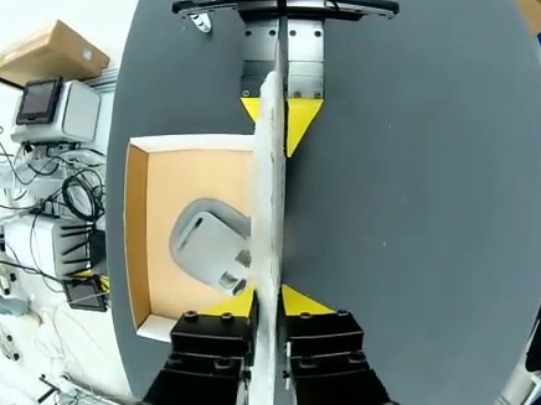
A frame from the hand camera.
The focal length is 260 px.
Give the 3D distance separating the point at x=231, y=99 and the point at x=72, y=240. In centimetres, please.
99.9
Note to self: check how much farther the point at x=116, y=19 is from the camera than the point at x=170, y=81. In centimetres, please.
73.5
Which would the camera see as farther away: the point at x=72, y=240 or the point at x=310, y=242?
point at x=72, y=240
